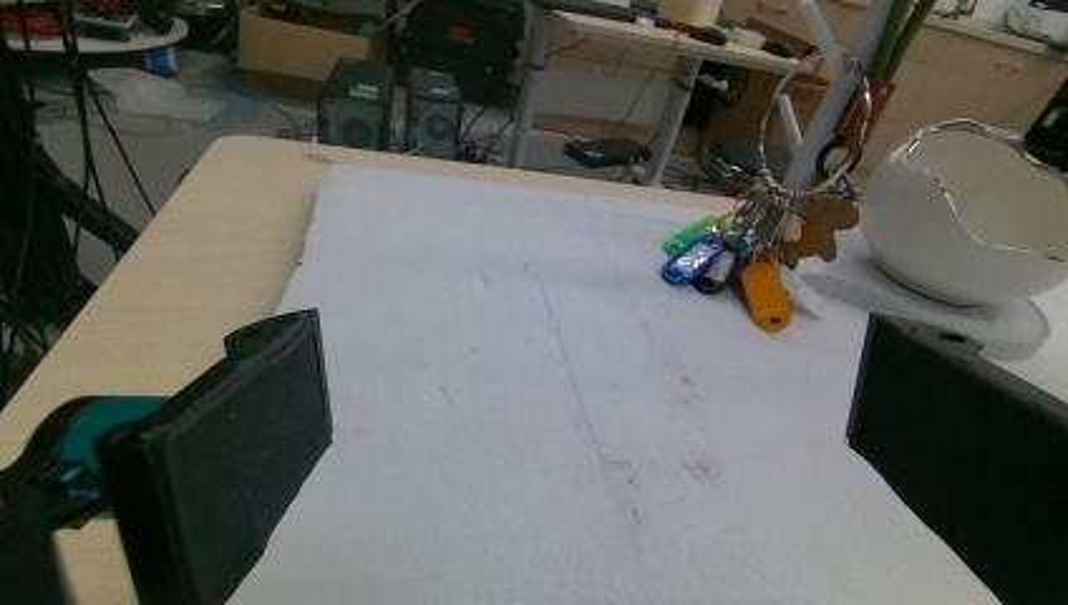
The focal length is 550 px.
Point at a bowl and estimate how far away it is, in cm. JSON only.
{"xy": [998, 250], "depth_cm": 33.0}
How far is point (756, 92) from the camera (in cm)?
227.3
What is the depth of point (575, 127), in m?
2.50
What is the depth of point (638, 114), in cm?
202.9
